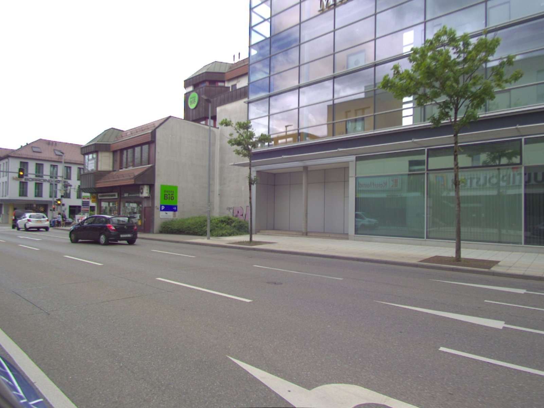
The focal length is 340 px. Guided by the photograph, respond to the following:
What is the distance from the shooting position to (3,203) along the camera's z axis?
56540 millimetres

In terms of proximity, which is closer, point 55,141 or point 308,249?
point 308,249

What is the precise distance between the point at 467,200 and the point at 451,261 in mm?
5425

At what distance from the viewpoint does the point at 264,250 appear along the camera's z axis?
14012 millimetres

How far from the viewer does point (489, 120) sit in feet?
44.5

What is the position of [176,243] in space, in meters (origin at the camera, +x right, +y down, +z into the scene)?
(-4.71, 1.92, 16.85)

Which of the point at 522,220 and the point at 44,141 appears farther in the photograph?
the point at 44,141

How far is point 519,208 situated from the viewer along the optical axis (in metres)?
12.9

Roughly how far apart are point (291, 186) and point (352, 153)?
6051mm

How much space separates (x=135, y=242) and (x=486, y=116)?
55.1ft

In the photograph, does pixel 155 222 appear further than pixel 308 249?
Yes

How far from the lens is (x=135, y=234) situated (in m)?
16.5

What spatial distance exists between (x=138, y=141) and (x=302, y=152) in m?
15.2

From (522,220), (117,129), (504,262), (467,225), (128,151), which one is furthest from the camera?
(117,129)

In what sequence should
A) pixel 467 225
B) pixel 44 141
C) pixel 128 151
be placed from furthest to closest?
pixel 44 141 → pixel 128 151 → pixel 467 225

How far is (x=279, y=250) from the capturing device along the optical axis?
13909 millimetres

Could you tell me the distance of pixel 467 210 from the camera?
14118 mm

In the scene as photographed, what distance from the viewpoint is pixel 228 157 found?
29.4m

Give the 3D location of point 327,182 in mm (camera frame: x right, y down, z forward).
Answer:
(3432, -1305, 20938)

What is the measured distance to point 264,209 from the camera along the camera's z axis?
2348cm

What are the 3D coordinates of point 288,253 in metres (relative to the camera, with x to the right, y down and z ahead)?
(0.63, 1.85, 13.11)

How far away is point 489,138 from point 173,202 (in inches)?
845

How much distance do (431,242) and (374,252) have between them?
4.21 metres
